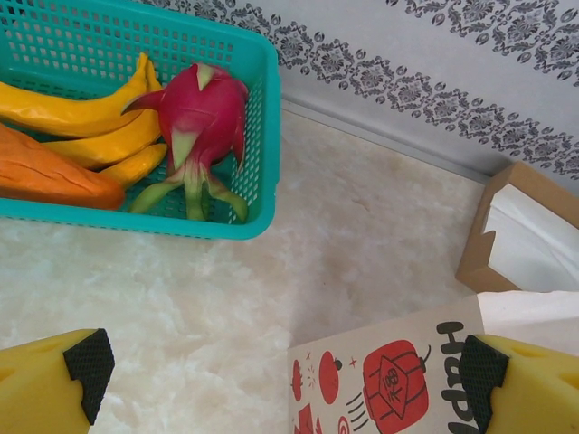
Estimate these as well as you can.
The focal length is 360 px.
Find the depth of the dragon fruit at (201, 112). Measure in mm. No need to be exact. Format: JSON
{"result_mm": 356}
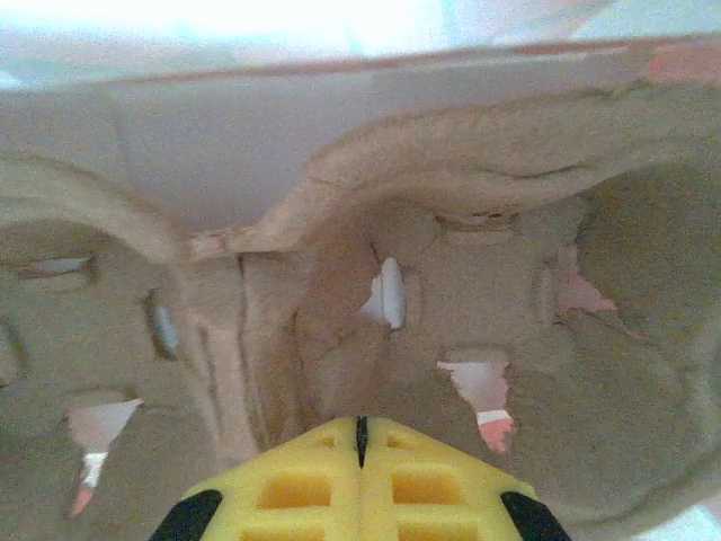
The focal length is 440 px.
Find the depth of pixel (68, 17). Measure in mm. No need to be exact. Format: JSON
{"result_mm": 103}
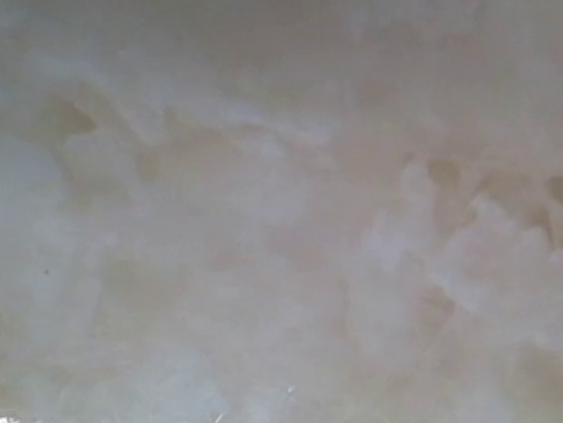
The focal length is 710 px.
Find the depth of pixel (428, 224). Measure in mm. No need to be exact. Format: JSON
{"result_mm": 191}
